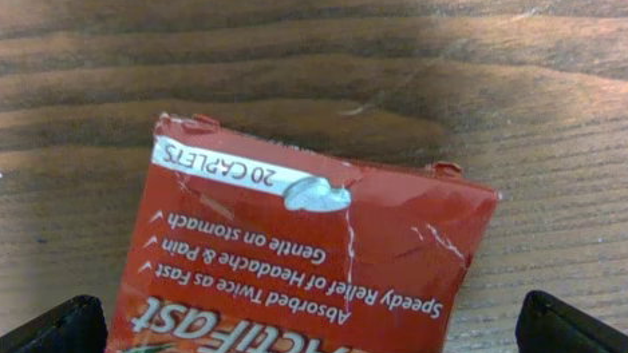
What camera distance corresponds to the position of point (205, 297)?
0.081 m

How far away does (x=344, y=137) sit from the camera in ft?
0.389

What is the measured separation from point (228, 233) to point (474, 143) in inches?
2.91

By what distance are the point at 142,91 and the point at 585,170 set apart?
12.3 centimetres

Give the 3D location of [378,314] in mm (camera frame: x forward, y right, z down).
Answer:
(81, 12, 25)

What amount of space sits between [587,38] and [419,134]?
54mm

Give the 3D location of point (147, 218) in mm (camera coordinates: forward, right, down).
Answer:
(81, -31, 8)

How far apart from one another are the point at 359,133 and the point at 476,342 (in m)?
0.065

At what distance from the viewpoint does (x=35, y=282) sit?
11.7 centimetres

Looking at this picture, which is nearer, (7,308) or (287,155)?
(287,155)

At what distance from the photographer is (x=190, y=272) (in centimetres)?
8.1

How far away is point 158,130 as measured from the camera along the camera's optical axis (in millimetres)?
84

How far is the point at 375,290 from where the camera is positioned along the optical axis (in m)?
0.081

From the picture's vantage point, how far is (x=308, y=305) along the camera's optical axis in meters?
0.081

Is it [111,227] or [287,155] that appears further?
[111,227]

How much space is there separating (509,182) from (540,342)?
0.045 meters

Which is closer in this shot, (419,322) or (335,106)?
(419,322)

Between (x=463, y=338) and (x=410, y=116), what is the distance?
62 mm

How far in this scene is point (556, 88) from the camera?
12.0 cm

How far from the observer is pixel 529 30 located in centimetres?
11.9

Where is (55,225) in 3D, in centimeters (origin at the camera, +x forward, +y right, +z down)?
(11.7, -7.1, 1.3)
